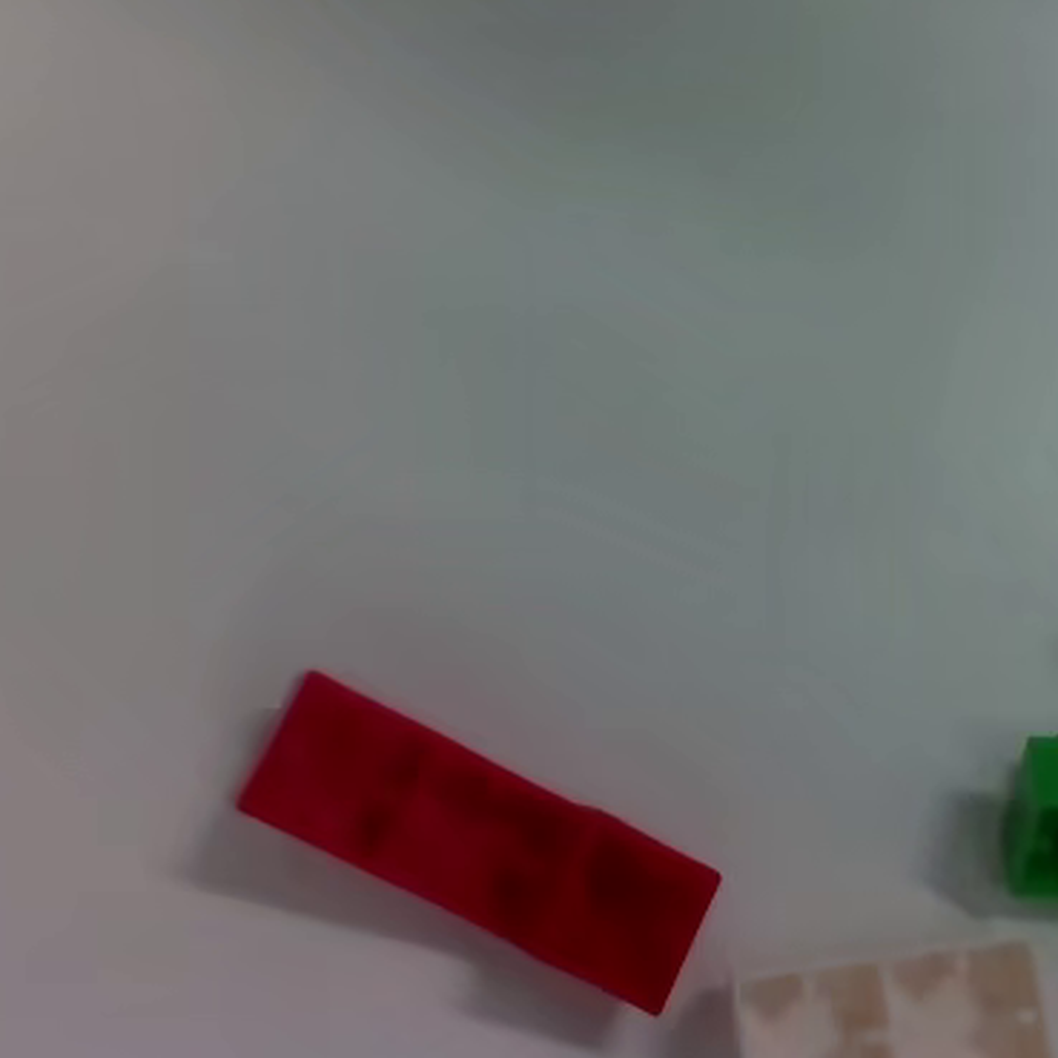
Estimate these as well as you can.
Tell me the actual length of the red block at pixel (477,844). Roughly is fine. 5 centimeters
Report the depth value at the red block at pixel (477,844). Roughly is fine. 18 centimeters
